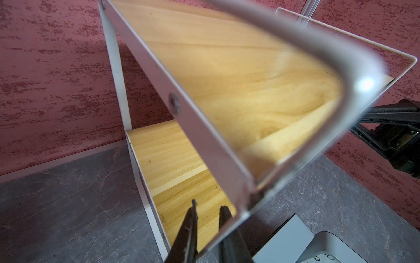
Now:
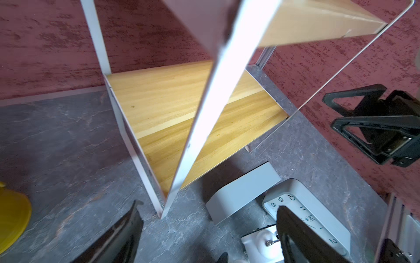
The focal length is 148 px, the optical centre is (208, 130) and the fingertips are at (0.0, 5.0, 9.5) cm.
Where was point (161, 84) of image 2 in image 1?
[176, 136]
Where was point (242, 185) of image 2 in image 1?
[273, 251]
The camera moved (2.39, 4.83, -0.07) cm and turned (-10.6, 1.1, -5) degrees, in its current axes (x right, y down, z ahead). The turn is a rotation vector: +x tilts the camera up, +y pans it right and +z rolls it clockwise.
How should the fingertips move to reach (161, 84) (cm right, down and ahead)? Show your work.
In image 1: (176, 136)
Lens distortion: small, but non-square pixels can throw off triangulation
Depth by eye ≈ 25.0 cm
Right of the camera ≈ -7.9 cm
Down from the camera ≈ -7.3 cm
Offset = (right, down, depth) - fingertips = (-7.9, -7.3, 25.0) - (0.0, 5.0, 9.5) = (-7.9, -12.3, 15.5) cm
Between the fingers? no
